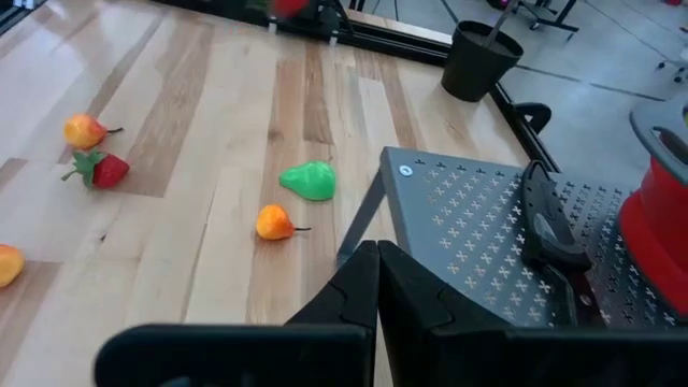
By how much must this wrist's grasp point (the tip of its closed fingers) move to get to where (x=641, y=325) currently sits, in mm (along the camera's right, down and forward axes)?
(147, 50, 76)

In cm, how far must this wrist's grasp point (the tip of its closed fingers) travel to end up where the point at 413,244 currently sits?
8.3

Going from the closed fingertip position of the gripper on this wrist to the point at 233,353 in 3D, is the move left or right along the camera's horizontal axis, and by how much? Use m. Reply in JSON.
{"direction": "left", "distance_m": 0.022}

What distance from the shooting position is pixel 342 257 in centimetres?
32.9

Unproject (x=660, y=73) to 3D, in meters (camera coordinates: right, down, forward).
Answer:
(3.796, -1.468, 4.178)

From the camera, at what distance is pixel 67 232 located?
0.917 ft

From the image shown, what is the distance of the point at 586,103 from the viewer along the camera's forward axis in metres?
3.045

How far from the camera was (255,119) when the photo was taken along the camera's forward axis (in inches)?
17.13

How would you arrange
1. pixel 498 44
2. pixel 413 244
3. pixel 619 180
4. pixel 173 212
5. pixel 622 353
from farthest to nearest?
pixel 619 180 → pixel 498 44 → pixel 173 212 → pixel 413 244 → pixel 622 353

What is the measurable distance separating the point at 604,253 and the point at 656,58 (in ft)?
19.735

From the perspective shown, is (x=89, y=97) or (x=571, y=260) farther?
(x=89, y=97)

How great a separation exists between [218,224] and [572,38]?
5318mm

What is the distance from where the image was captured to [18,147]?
319 millimetres

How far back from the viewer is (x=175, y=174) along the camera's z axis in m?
0.345

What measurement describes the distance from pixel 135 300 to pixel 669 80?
226.45 inches

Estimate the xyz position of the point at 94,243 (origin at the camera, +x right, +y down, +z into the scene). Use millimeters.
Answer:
(-202, 38, 279)

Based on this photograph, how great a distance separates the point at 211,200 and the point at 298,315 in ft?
0.988

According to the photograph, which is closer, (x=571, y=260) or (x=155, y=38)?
(x=571, y=260)

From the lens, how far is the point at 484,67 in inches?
22.13

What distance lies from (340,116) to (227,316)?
1.016ft

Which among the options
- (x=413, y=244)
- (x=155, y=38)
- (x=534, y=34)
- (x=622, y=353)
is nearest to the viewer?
(x=622, y=353)

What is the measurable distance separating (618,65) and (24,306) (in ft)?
17.520

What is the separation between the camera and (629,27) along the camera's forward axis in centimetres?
516.6

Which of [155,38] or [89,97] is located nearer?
[89,97]

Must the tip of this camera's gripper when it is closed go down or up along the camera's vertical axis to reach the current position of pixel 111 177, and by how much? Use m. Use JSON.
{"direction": "up", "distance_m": 0.034}

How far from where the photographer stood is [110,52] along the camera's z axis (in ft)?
1.471

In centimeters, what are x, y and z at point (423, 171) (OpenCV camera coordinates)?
(5.2, -1.6, 23.2)
